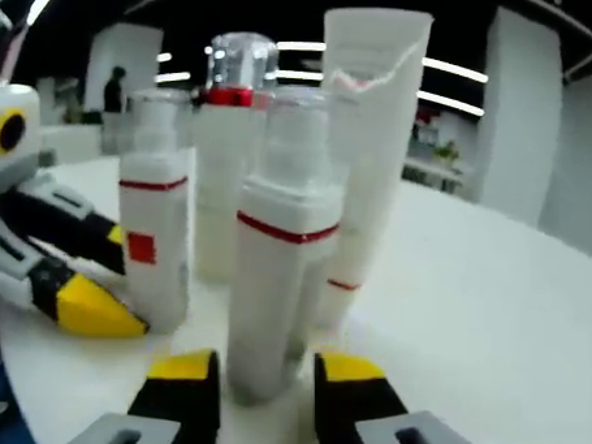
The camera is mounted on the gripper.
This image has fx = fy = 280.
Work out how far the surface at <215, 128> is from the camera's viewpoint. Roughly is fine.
~15 cm
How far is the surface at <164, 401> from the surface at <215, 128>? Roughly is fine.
~14 cm
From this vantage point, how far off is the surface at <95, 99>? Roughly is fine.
~331 cm
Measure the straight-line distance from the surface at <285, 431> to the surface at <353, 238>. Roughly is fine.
~10 cm
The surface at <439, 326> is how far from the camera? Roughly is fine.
~18 cm
